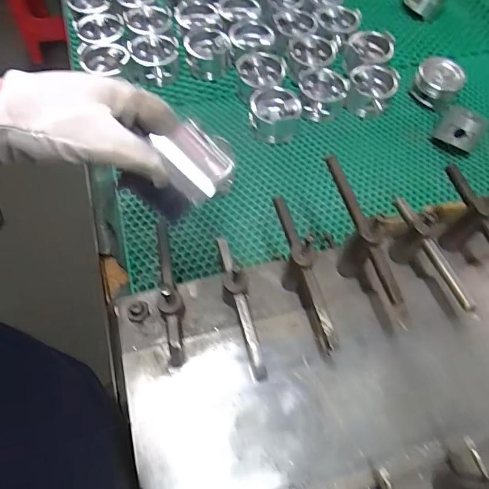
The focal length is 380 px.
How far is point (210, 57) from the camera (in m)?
0.641
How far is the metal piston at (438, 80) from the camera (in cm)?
66.5
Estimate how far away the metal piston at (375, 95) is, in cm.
64.3
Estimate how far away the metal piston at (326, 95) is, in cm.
63.8
